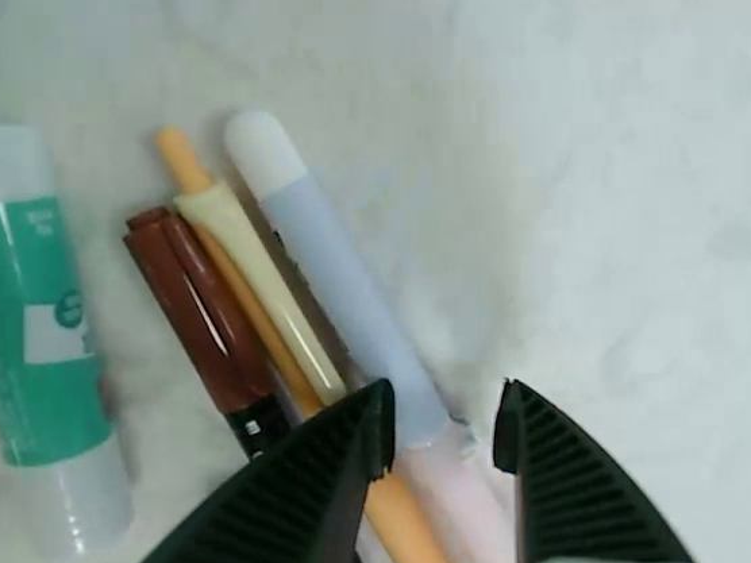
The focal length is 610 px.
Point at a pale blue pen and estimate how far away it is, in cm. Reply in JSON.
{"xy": [323, 270], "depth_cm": 12.3}
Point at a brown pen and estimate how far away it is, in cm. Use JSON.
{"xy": [201, 319], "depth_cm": 12.0}
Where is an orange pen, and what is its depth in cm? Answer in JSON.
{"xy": [255, 311], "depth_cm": 12.2}
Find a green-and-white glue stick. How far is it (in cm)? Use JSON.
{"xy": [39, 359], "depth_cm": 11.3}
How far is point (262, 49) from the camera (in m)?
0.114
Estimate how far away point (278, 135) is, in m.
0.118
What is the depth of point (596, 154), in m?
0.121
